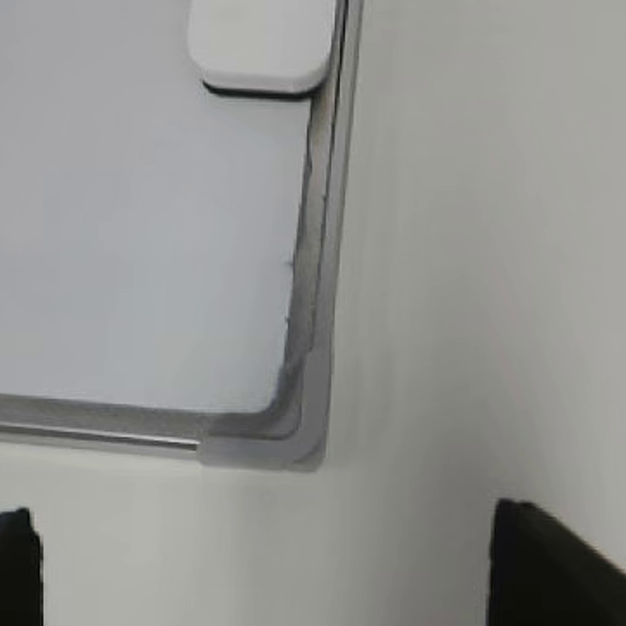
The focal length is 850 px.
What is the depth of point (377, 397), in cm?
33.9
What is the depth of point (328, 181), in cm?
36.1
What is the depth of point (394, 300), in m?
0.350
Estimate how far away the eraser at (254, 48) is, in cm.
37.8
